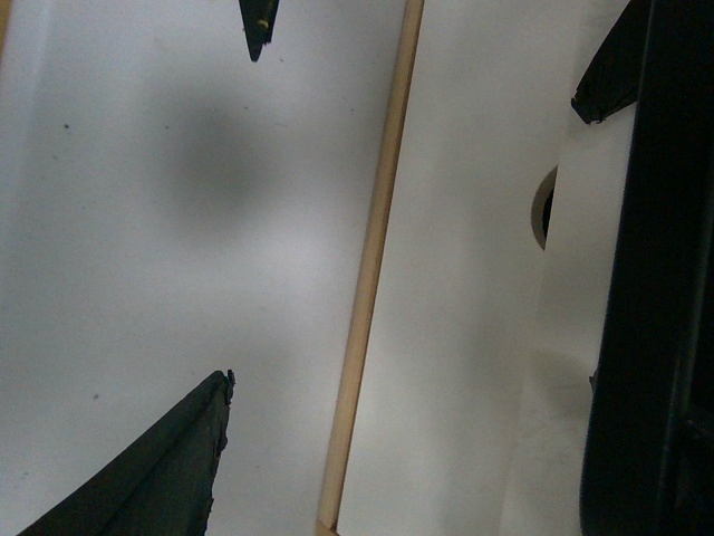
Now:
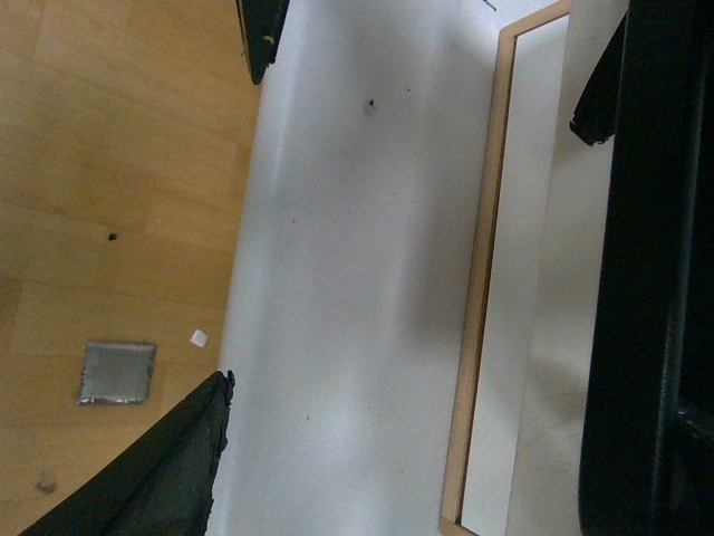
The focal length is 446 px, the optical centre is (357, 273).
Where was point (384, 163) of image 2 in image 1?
[236, 66]
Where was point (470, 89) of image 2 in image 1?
out of view
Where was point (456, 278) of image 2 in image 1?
[348, 225]
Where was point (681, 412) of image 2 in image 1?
on the gripper
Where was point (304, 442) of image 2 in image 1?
[100, 424]
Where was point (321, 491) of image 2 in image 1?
hidden
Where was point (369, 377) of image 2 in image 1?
[209, 343]
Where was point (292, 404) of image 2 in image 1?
[81, 374]
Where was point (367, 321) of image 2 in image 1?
[206, 270]
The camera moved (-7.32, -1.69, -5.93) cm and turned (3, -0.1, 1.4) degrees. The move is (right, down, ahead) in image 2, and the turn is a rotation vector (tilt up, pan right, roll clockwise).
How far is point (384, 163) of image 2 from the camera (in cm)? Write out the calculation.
Same point in image 1: (236, 66)
Lens distortion: small
Corrected for the turn = (236, 66) rotated by (-3, 0.1, -1.4) degrees = (235, 97)
Disparity in x = 235 - 384 = -149 px
Pixels from centre = 235 - 357 = -122 px
Depth = (focal length · move right - pixels from centre · move ahead) / disparity = (446 · (-7.32) - (-122) · (-5.93)) / (-149) = (-3264.72 - 723.46) / (-149) = -3988.18 / (-149) = 26.8 cm
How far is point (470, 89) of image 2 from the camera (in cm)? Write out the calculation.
Same point in image 1: out of view, so can't triangulate
Depth by eye ≈ 31.4 cm
